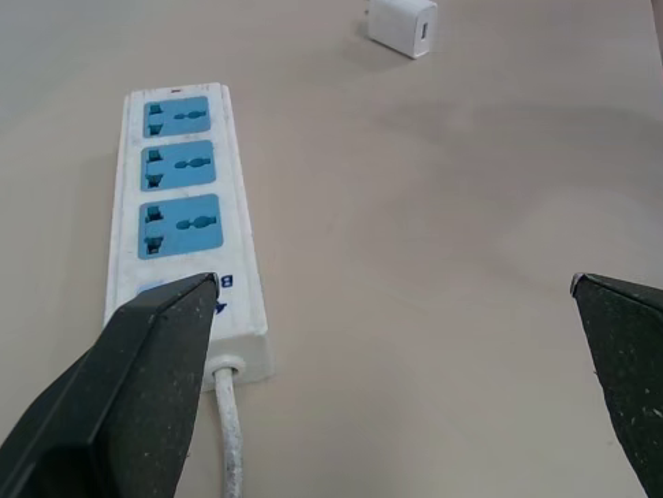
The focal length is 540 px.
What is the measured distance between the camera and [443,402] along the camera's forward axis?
0.202m

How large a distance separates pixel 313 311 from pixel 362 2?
1.056 ft

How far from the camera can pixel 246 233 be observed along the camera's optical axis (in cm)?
21.7

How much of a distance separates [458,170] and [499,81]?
0.104m

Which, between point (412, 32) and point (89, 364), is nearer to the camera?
point (89, 364)

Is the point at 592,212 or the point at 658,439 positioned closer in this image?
the point at 658,439

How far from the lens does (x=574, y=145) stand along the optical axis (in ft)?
1.028

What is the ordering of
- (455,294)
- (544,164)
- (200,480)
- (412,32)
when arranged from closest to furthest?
(200,480) < (455,294) < (544,164) < (412,32)

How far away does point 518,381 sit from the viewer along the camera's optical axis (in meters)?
0.208

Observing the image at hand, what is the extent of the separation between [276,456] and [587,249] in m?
0.173

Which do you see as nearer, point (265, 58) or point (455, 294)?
point (455, 294)

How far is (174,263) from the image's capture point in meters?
0.205

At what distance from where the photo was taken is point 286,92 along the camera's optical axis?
1.158 ft

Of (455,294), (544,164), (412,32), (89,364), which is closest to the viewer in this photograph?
(89,364)

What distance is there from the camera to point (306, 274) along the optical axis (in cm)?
24.5

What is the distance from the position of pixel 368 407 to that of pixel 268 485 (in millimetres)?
45

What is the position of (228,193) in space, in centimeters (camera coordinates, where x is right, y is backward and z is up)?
(-4.4, -23.2, 2.4)

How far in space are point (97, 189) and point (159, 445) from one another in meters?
0.242

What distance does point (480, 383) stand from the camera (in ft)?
0.679

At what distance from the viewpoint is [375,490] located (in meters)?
0.181

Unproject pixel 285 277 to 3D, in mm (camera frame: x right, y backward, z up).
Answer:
(-21, -245, -13)

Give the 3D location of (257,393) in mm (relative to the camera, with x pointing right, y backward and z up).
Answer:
(-28, -206, -55)

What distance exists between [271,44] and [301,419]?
0.295 metres
